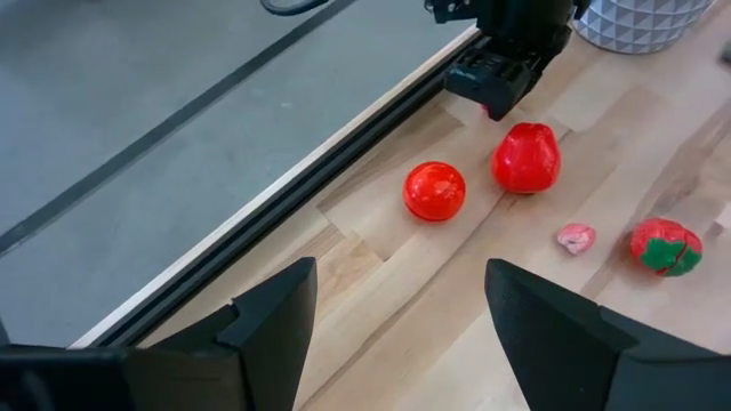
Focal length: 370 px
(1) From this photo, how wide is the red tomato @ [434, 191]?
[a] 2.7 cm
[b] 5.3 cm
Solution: b
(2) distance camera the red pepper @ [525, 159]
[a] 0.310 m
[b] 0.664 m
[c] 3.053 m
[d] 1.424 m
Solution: a
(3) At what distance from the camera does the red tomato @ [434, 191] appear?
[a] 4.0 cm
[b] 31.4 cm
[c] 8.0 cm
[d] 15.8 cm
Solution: b
